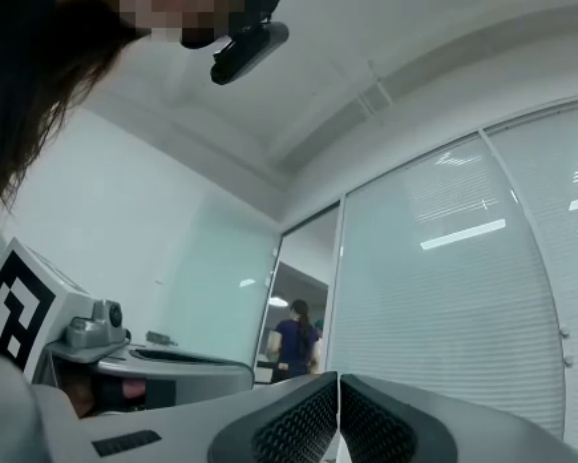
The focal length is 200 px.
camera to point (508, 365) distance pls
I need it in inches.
11.1
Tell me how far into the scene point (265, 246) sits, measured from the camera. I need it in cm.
184.7
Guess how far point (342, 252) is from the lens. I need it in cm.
116.6
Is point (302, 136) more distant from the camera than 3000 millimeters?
No
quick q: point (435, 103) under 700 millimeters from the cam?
No
